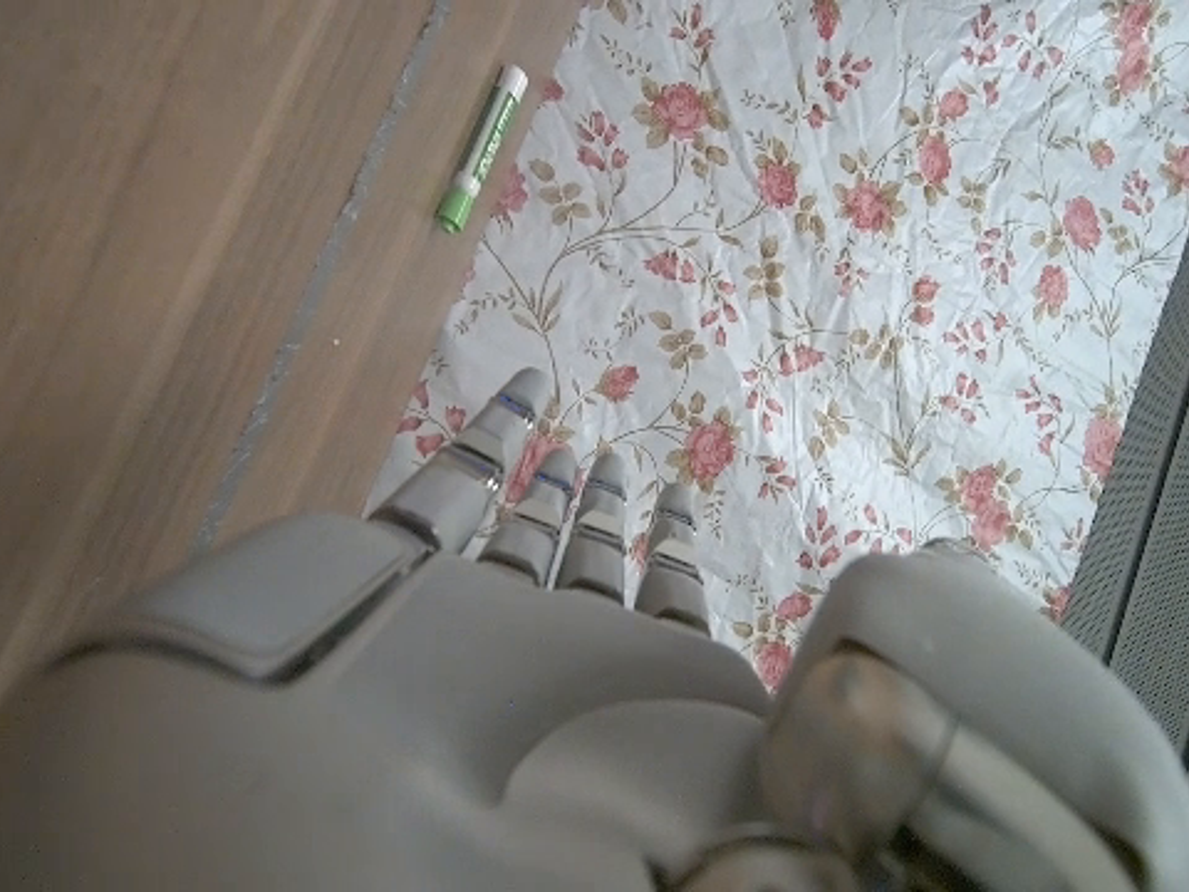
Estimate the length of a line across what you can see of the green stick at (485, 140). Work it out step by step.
Actual size ≈ 12.7 cm
Edge pixels: (446, 228), (518, 68)
Apparent size = √((518 - 446)² + (228 - 68)²) = 175 px
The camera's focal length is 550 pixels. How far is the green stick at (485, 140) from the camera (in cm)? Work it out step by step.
Depth = focal length × actual size / apparent size = 550 × 12.7 / 175 = 39.9 cm
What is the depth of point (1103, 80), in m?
0.710
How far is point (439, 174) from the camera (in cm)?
35.8
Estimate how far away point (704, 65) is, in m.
0.589
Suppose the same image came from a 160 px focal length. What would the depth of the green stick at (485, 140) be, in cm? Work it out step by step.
Depth = focal length × actual size / apparent size = 160 × 12.7 / 175 = 11.6 cm
